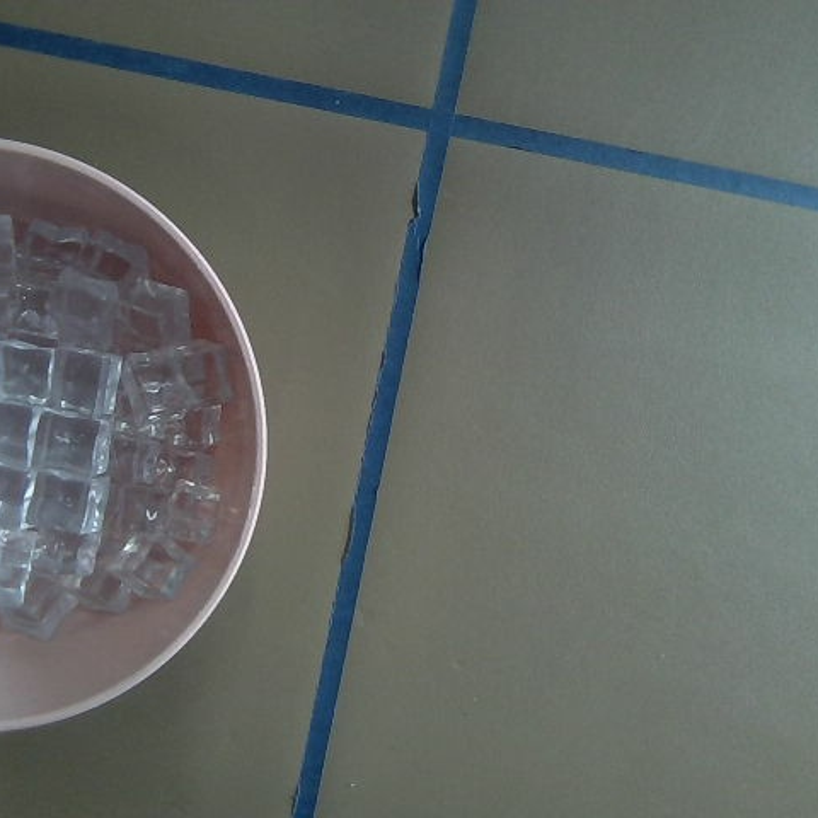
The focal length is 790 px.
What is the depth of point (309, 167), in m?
0.356
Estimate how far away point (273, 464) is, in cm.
36.2
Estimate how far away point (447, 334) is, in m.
0.361
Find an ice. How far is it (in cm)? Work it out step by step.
Position in the image: (82, 299)
Edge pixels: (77, 346), (89, 276)
Size in the image = √((89 − 77)² + (346 − 276)²) = 71 px
Actual size ≈ 2.8 cm
Distance from the camera = focal length × actual size ÷ size in the image = 790 × 2.8 ÷ 71 = 31.2 cm
